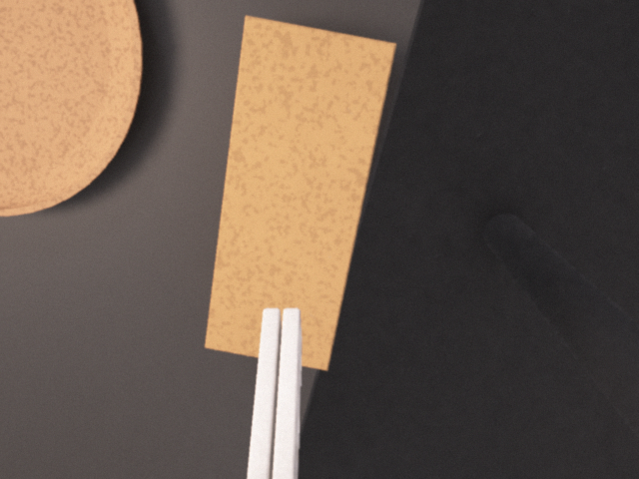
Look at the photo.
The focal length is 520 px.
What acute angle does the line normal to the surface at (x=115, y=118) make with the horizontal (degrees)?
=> 63
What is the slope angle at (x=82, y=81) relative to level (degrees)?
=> 0
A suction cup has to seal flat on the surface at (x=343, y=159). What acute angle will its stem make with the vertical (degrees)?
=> 0
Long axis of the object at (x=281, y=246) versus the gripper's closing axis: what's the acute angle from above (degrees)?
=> 80
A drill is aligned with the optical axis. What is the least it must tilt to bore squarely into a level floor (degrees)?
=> 18
